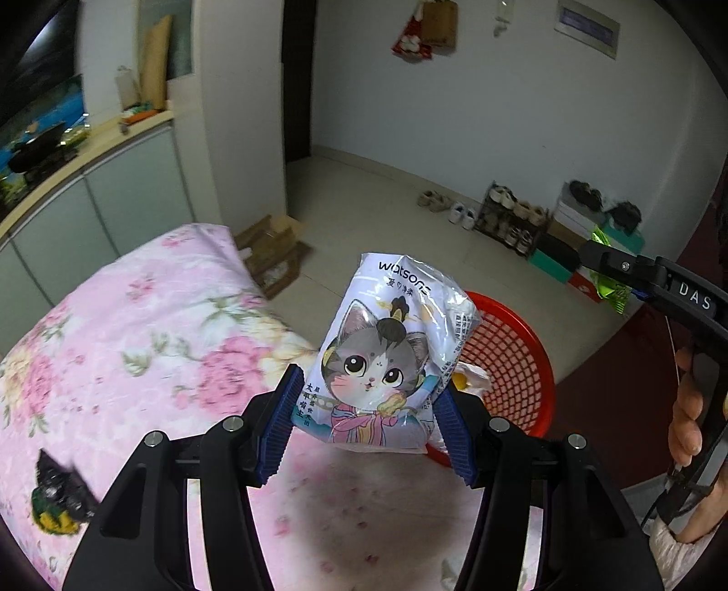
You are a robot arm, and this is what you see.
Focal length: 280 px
Input: how much behind pixel 395,413 is pixel 299,438
A) 18 centimeters
B) 32 centimeters
C) 10 centimeters
D) 58 centimeters
Output: C
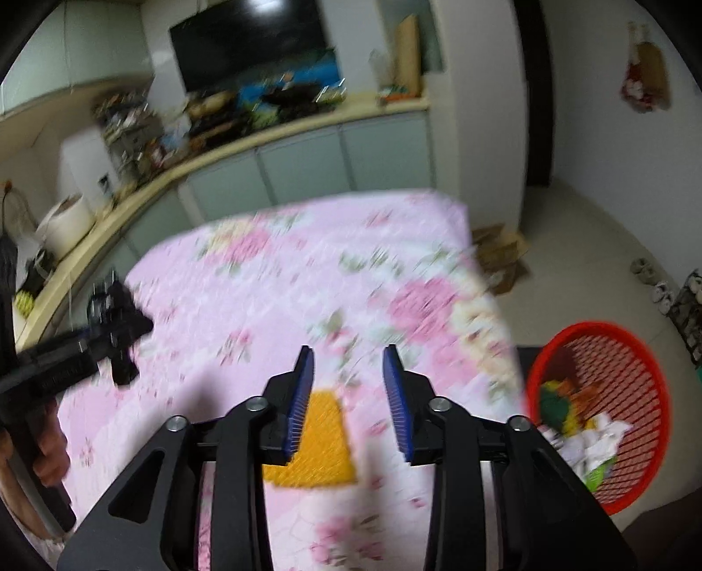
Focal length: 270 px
Input: how much behind pixel 476,412 is pixel 335,133
A) 131 centimeters
B) 81 centimeters
Output: B
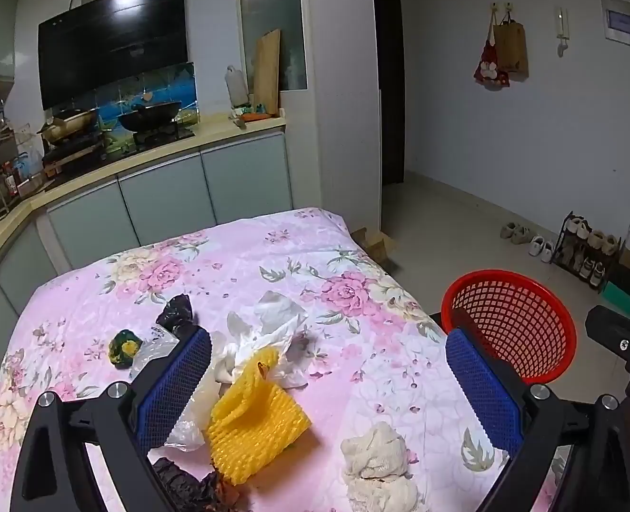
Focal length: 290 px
Input: how much behind pixel 533,350 is pixel 253,44
A) 87 centimeters
B) 55 centimeters
Output: A
